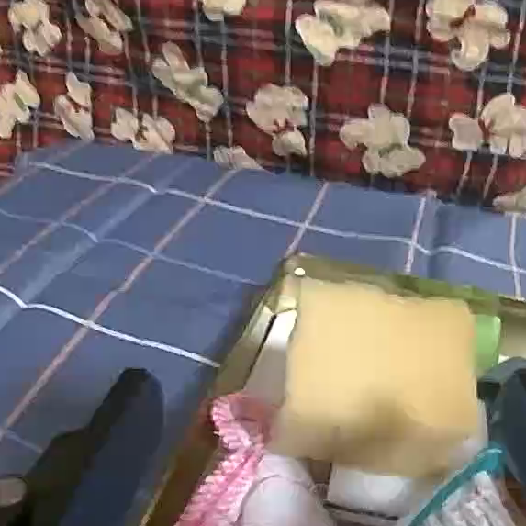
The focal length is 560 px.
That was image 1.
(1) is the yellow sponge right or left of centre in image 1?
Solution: Right.
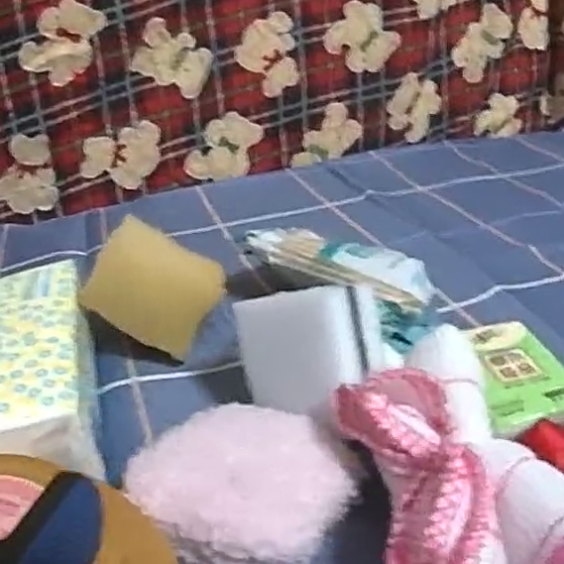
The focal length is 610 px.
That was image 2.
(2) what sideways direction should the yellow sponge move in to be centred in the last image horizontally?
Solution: Right.
